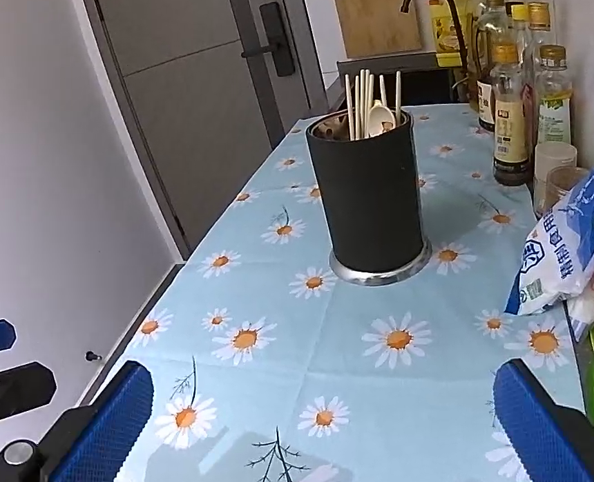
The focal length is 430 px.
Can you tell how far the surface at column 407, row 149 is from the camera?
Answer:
Around 15.4 inches
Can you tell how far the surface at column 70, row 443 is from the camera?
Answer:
Around 2.9 inches
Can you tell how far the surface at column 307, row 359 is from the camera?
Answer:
Around 15.1 inches
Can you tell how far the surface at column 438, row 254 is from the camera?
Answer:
Around 18.3 inches
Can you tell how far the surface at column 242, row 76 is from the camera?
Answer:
Around 60.1 inches
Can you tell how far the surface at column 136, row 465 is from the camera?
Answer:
Around 12.5 inches
